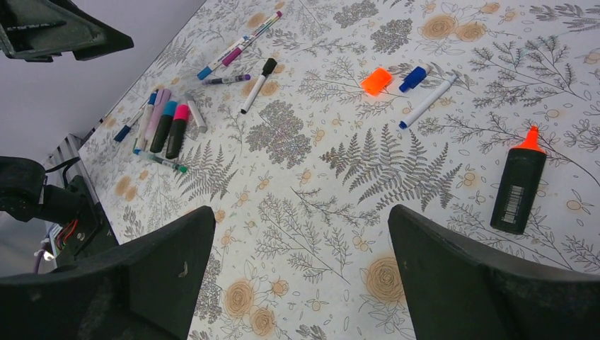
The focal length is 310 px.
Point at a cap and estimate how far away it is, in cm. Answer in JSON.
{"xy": [378, 81], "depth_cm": 37.9}
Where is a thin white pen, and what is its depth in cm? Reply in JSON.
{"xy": [434, 95], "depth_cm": 33.4}
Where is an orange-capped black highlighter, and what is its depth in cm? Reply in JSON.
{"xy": [526, 159], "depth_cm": 26.0}
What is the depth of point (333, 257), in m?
0.319
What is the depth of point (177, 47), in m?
0.709
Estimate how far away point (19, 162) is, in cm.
49.7
